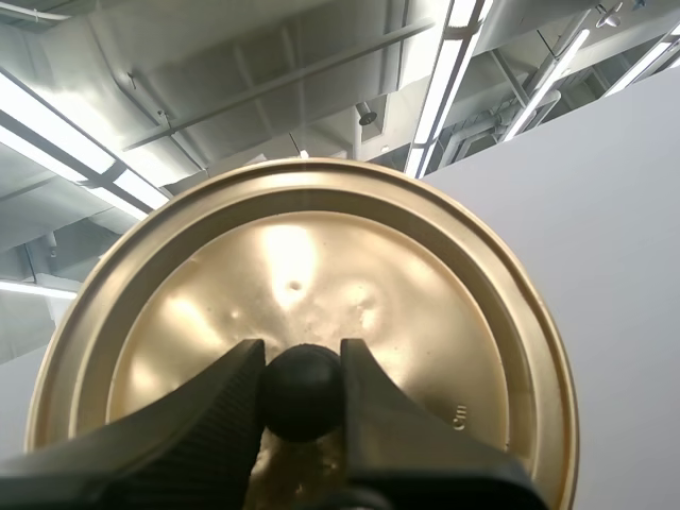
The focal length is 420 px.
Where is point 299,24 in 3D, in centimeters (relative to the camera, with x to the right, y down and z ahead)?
(-18.6, -88.1, 157.6)

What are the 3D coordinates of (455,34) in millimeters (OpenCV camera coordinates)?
(312, -636, 1186)

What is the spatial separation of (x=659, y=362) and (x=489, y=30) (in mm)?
1947

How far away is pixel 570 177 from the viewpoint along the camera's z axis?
383 millimetres

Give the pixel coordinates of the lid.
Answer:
[319, 267]

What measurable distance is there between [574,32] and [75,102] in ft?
7.825

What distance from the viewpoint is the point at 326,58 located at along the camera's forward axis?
176.7 cm

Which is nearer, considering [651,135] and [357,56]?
[651,135]

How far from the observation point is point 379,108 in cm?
237.4

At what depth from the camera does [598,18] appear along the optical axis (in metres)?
2.063

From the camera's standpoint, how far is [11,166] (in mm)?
1668

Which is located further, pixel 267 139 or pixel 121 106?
pixel 267 139

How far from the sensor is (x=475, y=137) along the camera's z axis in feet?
10.079

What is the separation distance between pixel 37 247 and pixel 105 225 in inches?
14.77

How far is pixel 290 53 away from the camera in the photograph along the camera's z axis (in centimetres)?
167.9

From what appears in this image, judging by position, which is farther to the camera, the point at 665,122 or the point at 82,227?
the point at 82,227

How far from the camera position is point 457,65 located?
4.407 ft

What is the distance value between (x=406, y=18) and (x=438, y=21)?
162mm
